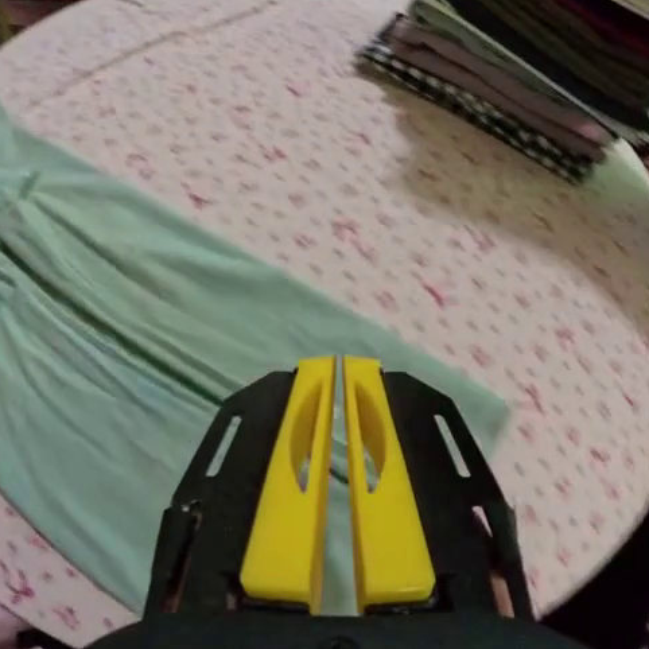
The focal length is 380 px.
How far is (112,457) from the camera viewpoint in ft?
0.721

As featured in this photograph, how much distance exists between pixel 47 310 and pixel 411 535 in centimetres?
31.4

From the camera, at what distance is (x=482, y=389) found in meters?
0.268

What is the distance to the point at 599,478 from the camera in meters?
0.257

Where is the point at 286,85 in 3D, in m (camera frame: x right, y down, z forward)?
(-0.050, -0.308, 0.436)

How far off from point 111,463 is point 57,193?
277 mm

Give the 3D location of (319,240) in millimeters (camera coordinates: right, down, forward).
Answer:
(-4, -73, 326)

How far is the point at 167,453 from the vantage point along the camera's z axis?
0.226m

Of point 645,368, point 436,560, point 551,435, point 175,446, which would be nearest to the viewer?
point 436,560

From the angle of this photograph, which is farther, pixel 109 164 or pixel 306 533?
pixel 109 164

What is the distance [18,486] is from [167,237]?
0.226m

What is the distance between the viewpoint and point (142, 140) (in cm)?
36.2

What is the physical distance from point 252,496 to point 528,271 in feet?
1.194

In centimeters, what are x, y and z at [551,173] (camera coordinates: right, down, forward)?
(30.4, -21.2, 44.0)

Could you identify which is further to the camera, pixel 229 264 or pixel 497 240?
pixel 497 240

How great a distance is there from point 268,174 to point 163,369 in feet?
0.703

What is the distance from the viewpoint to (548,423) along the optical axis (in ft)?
0.903

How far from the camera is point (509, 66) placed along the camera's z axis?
15.14 inches

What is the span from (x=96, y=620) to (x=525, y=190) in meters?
0.582

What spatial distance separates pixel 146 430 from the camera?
0.756ft

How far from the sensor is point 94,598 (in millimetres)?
179

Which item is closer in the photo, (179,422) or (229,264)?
(179,422)

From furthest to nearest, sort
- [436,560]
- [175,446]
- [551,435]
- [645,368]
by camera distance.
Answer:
1. [645,368]
2. [551,435]
3. [175,446]
4. [436,560]
